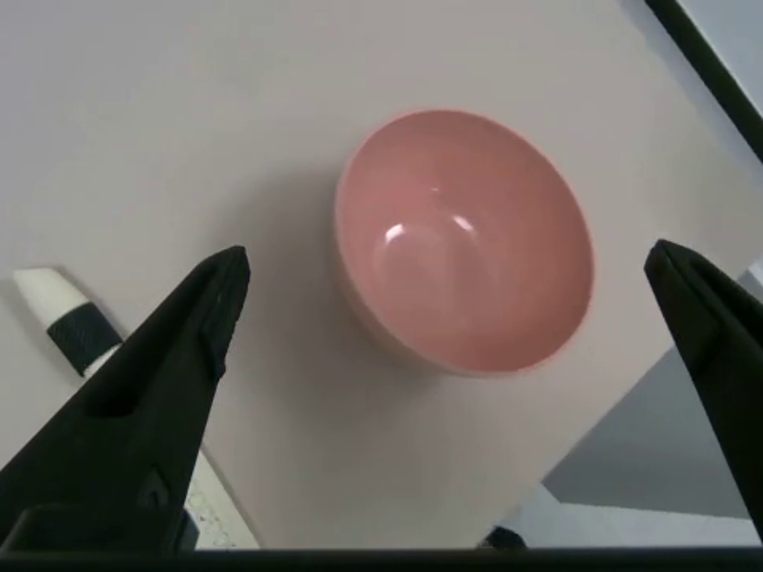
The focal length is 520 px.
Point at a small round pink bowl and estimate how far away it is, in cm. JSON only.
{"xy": [463, 239], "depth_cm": 34.3}
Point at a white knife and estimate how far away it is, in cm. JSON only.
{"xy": [45, 294], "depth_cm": 24.7}
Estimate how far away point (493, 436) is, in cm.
32.3
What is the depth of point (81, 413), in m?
0.081
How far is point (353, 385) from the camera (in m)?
0.301
